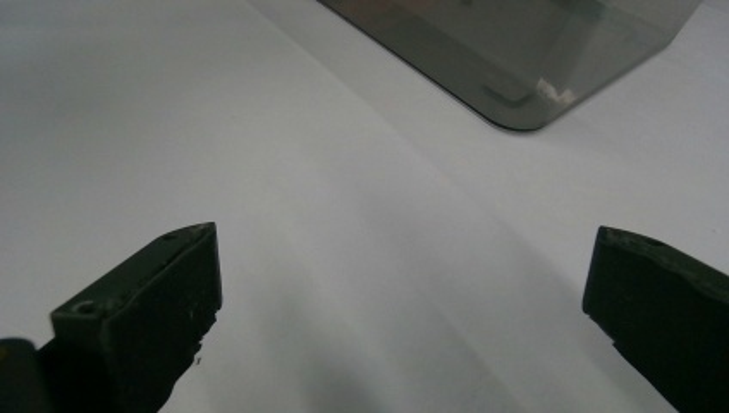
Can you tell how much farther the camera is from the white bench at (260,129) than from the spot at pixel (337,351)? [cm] 6.2 centimeters
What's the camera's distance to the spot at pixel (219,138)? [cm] 18.3 centimeters
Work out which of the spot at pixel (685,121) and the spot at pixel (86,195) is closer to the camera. the spot at pixel (86,195)
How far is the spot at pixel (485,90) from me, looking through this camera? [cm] 20.4 centimeters
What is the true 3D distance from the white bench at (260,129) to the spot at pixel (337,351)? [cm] 11.5 centimeters
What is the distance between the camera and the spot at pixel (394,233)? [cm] 15.2 centimeters
